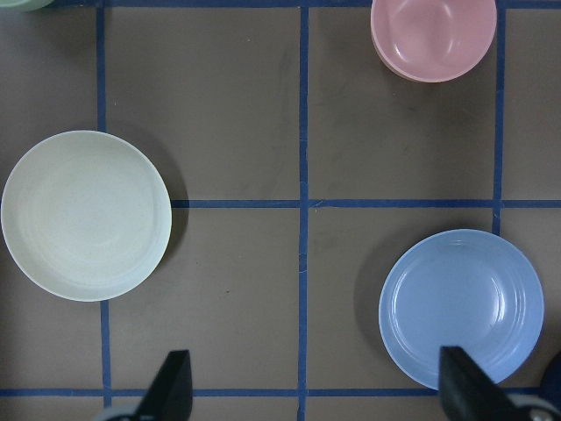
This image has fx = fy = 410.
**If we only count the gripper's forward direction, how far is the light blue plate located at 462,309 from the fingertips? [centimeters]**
34.1 centimeters

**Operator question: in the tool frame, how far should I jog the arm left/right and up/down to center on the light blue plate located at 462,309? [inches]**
Right: 8.4 inches; down: 4.1 inches

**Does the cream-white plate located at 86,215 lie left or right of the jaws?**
Left

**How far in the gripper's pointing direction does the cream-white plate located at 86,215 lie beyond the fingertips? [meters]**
0.337 meters

